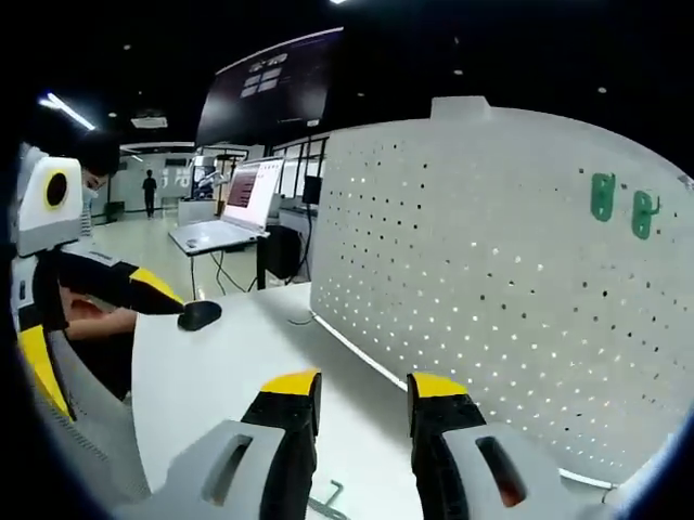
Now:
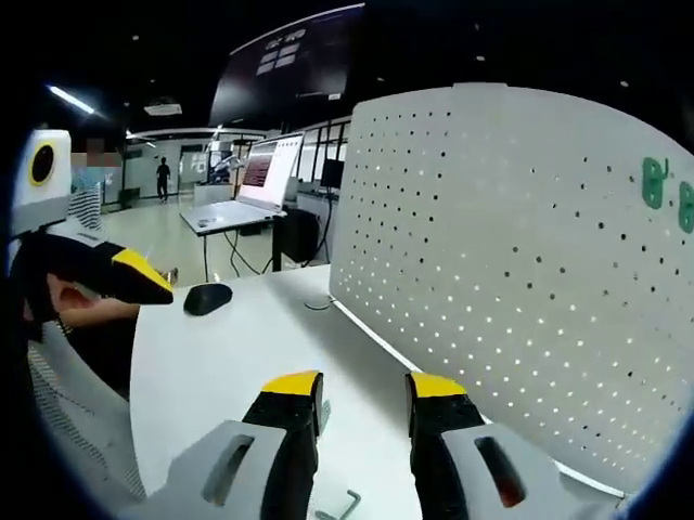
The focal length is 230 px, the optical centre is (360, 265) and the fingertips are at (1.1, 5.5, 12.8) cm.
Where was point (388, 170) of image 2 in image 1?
[367, 198]
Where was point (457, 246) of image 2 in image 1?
[435, 270]
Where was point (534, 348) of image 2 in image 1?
[510, 361]
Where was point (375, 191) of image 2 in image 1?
[355, 217]
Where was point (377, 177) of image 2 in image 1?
[357, 204]
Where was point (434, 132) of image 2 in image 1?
[409, 163]
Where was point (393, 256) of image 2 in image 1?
[371, 277]
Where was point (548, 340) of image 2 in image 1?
[523, 354]
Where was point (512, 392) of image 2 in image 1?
[493, 401]
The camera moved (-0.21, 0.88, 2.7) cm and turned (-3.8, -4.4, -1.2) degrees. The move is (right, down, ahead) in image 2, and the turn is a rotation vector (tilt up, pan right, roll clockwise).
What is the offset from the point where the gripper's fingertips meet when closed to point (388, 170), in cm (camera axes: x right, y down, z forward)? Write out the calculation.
Same point in image 1: (367, 198)
Lens distortion: too large to triangulate
Depth by eye ≈ 29.1 cm
Right of the camera ≈ 3.9 cm
Down from the camera ≈ -12.9 cm
Offset = (right, down, depth) - fingertips = (3.9, -12.9, 29.1) - (1.1, 5.5, 12.8) = (2.8, -18.4, 16.3) cm
Between the fingers? no
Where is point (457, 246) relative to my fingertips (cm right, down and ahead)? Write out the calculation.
Same point in image 1: (435, 270)
Lens distortion: small
Corrected for the turn = (435, 270) rotated by (3.8, 4.4, 1.2) degrees = (455, 256)
Shift in y = 256 - 246 = 10 px
Pixels from centre = 256 - 265 = -9 px
Depth = (focal length · move down - pixels from centre · move ahead) / shift = (230 · 0.88 - (-9) · 2.7) / 10 = (202.4 - (-24.3)) / 10 = 226.7 / 10 = 22.7 cm
Right of the camera ≈ 10.2 cm
Down from the camera ≈ -2.0 cm
Offset = (right, down, depth) - fingertips = (10.2, -2.0, 22.7) - (1.1, 5.5, 12.8) = (9.1, -7.5, 9.9) cm
Between the fingers? no
